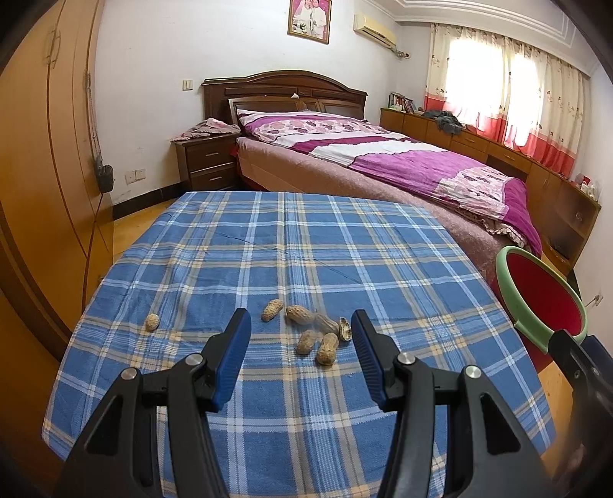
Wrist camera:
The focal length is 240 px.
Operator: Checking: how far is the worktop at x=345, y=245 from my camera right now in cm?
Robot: 35.1
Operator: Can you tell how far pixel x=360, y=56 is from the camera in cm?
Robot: 219.5
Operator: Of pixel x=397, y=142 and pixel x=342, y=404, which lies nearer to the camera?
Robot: pixel x=342, y=404
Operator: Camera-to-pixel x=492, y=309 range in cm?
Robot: 24.9
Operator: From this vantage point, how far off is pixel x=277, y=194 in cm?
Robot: 48.5
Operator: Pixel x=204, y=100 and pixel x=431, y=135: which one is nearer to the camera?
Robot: pixel x=204, y=100
